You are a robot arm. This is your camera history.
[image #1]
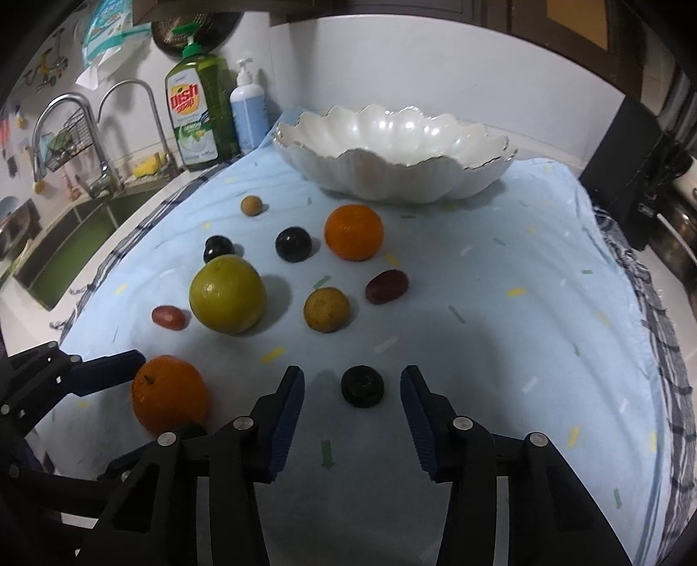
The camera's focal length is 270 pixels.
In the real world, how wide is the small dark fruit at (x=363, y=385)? approx. 2.2 cm
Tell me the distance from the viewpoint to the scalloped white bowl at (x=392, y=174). approx. 19.4 cm
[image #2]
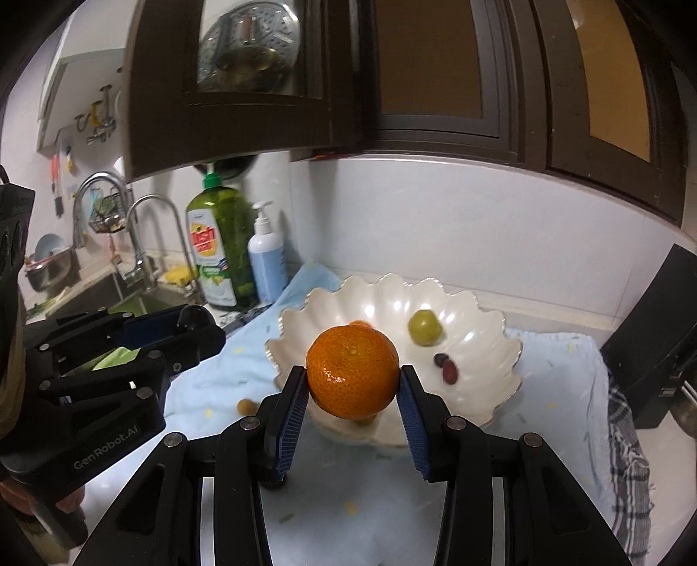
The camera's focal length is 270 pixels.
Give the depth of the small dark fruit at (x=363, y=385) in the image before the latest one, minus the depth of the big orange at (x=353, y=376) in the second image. 2.4 cm
